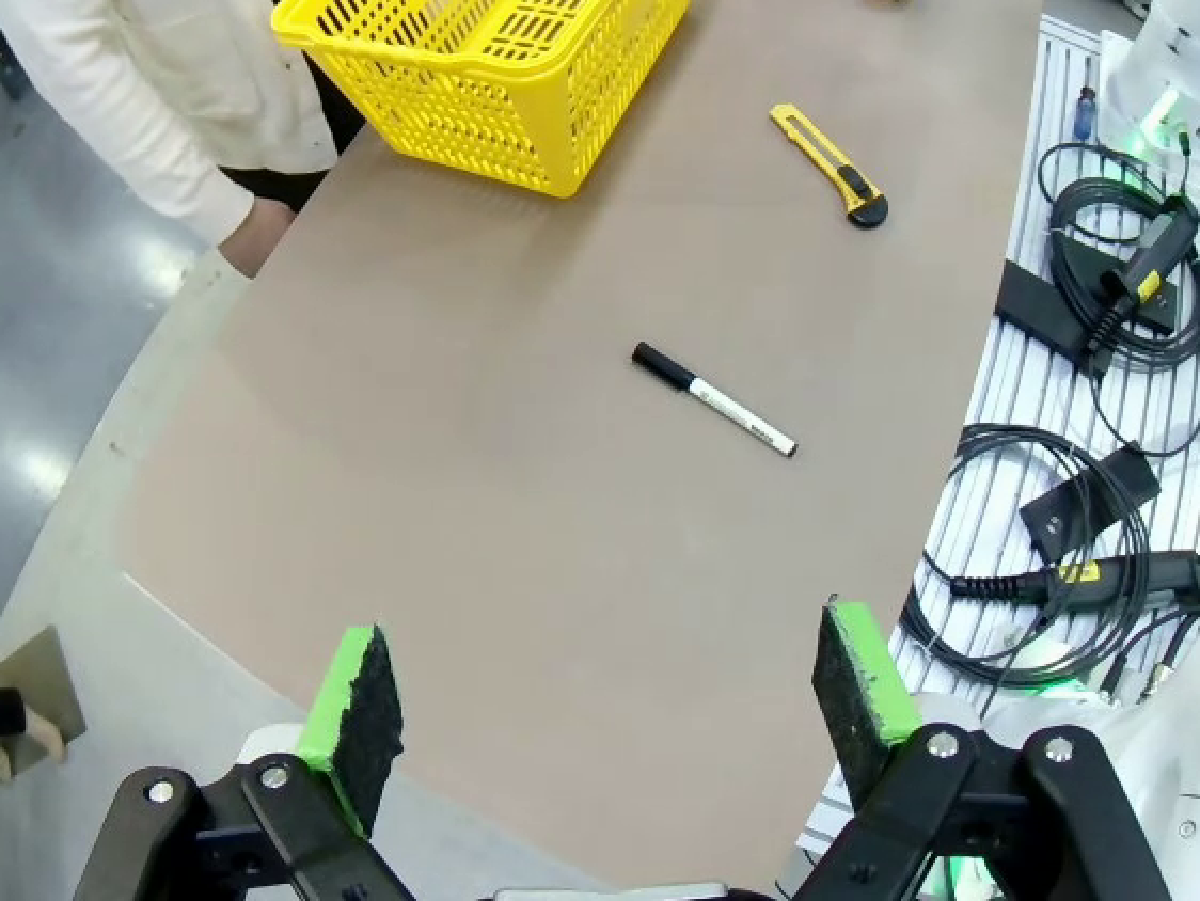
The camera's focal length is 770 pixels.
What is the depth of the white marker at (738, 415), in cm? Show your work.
Real span ~ 13.7 cm
Edges: (635, 349), (795, 451)
Apparent span = sqrt((795 - 635)**2 + (451 - 349)**2) = 190 px
Distance from the camera = focal length * real span / apparent span = 770 * 13.7 / 190 = 55.5 cm
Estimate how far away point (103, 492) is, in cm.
163.5
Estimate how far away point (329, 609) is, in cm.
53.0
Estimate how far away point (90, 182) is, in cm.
211.4
